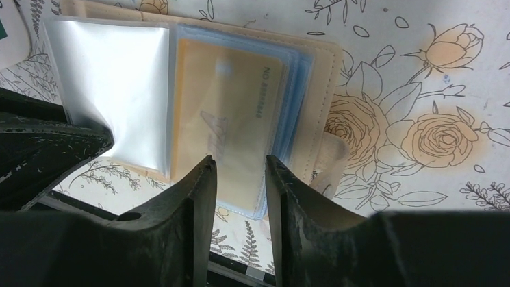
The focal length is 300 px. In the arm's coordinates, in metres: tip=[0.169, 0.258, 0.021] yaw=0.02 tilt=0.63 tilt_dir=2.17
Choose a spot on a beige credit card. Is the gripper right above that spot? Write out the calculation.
Beige credit card: pixel (228, 78)
Spot straight below the gripper: (247, 154)
Gap right in the image ≈ -0.009 m
Gap up in the image ≈ 0.040 m
Image right, in the arm's axes = (cos(yaw), sin(yaw)) = (cos(0.02), sin(0.02)) = (1.000, 0.020)
Image up, in the arm's axes = (-sin(yaw), cos(yaw)) = (-0.020, 1.000)
Move = gap right * image right + gap up * image up = -0.009 * (1.000, 0.020) + 0.040 * (-0.020, 1.000) = (-0.010, 0.040) m
Target = tip + move = (0.169, 0.258) + (-0.010, 0.040) = (0.159, 0.298) m
Length of the move = sqrt((-0.010)^2 + 0.040^2) = 0.041 m
Lined up (within 0.02 m)? 0.041 >= 0.02, so no
